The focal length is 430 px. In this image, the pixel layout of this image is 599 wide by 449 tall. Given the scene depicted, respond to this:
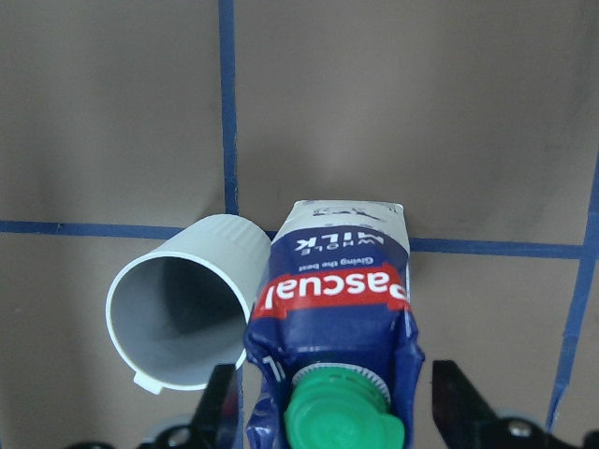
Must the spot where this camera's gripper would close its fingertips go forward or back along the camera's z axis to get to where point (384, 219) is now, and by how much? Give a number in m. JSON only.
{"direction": "forward", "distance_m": 0.091}

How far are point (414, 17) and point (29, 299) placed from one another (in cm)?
36.3

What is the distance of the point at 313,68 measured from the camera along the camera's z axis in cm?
27.9

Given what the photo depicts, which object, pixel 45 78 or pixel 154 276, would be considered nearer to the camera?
pixel 154 276

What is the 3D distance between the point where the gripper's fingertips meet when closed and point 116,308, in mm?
139

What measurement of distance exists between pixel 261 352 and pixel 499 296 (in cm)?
22.7

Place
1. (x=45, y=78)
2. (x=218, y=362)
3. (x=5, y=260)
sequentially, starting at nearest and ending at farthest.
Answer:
1. (x=218, y=362)
2. (x=45, y=78)
3. (x=5, y=260)

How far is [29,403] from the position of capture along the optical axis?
1.273 ft

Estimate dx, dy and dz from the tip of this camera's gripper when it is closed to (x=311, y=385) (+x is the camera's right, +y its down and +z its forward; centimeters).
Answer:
(-0.9, -1.3, -3.5)

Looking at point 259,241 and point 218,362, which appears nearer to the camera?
point 218,362

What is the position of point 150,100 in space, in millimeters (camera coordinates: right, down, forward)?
(-107, -84, 299)

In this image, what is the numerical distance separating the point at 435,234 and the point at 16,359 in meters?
0.370

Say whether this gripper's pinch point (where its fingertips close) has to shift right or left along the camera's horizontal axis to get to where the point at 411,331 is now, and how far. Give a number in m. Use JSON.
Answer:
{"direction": "right", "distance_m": 0.021}

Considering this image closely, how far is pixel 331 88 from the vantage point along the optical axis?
28.0 cm

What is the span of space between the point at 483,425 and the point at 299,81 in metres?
0.229

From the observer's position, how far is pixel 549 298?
29.7 cm

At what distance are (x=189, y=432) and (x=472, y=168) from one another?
0.782ft

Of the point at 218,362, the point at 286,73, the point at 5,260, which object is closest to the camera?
the point at 218,362

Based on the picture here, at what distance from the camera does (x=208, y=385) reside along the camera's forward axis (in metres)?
0.135

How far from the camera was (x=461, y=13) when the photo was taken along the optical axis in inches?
10.18

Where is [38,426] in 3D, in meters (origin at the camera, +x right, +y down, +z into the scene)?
(-0.244, 0.188, 0.394)

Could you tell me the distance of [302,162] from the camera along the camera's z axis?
296mm

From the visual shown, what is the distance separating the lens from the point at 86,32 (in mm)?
292

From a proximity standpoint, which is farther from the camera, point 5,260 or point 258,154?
point 5,260

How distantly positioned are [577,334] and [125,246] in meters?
0.336

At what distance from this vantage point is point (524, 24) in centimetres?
25.6

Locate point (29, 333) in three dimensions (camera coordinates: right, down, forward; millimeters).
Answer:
(-235, 96, 367)
